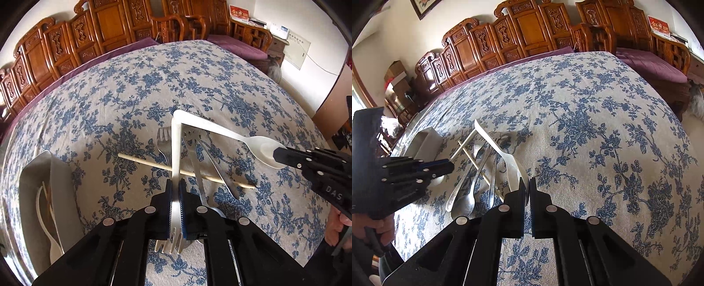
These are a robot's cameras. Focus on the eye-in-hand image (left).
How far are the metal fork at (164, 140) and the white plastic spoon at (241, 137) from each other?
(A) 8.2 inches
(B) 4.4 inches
(B)

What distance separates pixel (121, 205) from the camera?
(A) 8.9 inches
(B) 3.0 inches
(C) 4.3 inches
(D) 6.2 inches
(D)

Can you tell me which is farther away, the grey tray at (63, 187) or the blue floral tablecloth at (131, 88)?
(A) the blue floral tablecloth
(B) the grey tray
(A)

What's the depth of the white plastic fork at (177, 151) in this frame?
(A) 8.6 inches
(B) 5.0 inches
(B)

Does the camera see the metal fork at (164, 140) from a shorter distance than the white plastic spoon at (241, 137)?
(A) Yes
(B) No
(B)

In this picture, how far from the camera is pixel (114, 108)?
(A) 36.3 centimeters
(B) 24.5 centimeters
(B)

